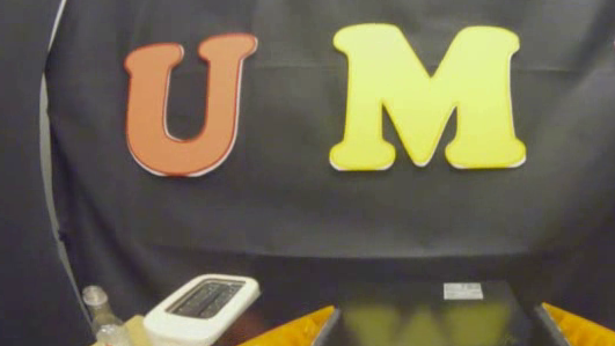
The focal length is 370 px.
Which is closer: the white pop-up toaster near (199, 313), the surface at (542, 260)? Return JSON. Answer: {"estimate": "white pop-up toaster near (199, 313)"}
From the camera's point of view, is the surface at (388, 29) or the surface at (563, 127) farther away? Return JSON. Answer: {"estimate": "surface at (388, 29)"}
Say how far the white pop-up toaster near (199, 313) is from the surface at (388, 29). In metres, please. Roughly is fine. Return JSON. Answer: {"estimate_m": 0.62}
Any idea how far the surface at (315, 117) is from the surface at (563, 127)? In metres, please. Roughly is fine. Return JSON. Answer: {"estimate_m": 0.45}
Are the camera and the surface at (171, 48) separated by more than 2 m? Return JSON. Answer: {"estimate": false}
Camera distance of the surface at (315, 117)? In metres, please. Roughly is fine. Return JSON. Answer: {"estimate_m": 0.67}
